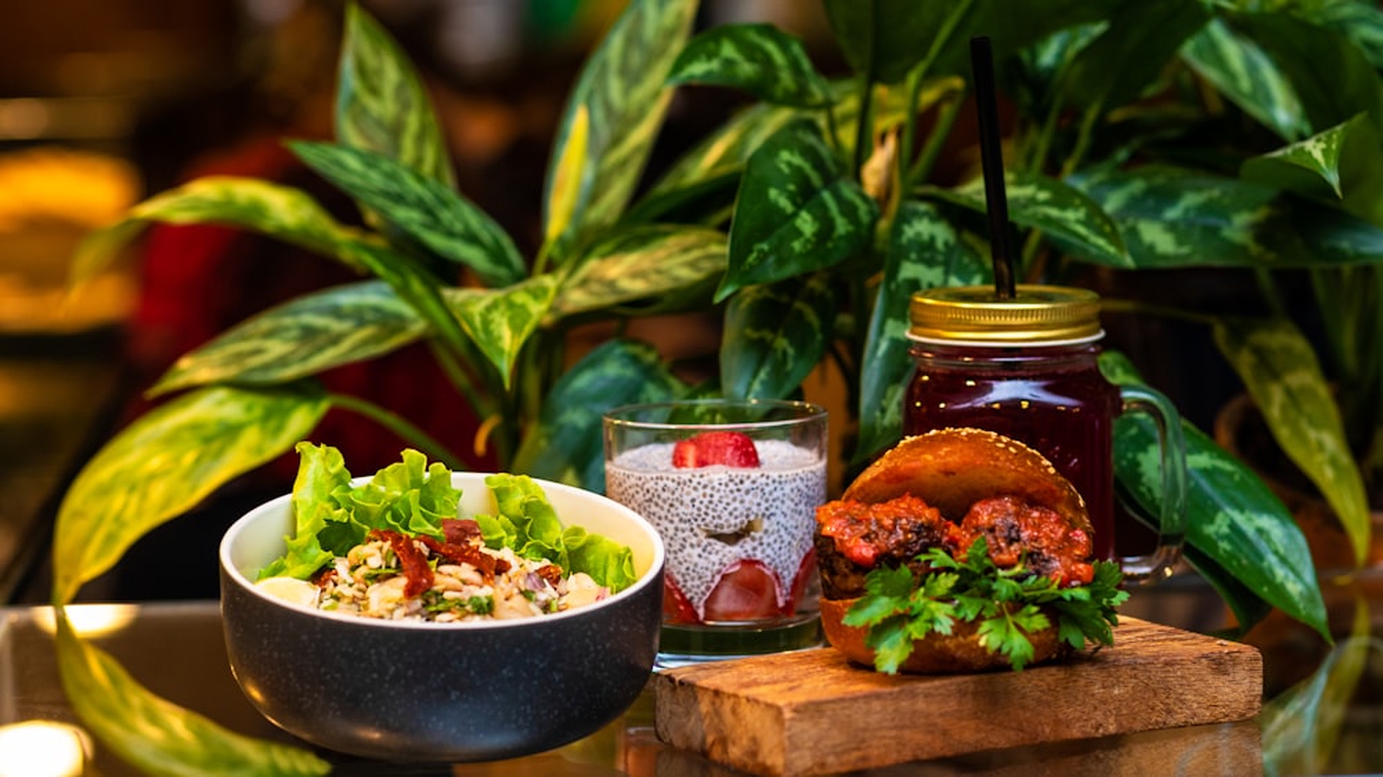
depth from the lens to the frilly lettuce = 95 cm.
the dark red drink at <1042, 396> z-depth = 97 cm.
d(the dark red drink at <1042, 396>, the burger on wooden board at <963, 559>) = 11 cm.
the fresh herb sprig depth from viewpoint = 88 cm.
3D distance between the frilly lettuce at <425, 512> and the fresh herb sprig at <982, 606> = 22 cm.
